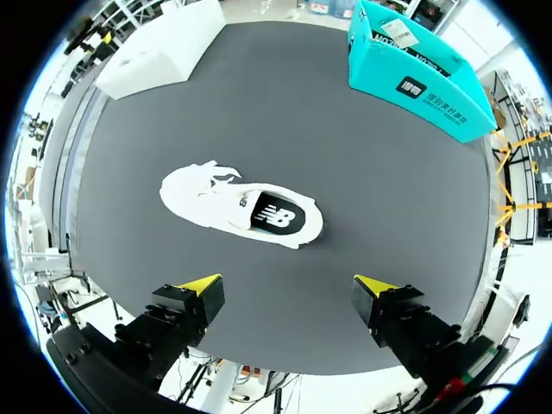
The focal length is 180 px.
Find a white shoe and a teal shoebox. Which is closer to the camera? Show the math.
White shoe: at (269, 213), depth ≈ 28.4 cm
Teal shoebox: at (417, 88), depth ≈ 24.0 cm
Depths: 24.0 < 28.4
Answer: teal shoebox
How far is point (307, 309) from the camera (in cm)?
31.8
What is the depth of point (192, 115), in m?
0.32
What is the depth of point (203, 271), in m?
0.32
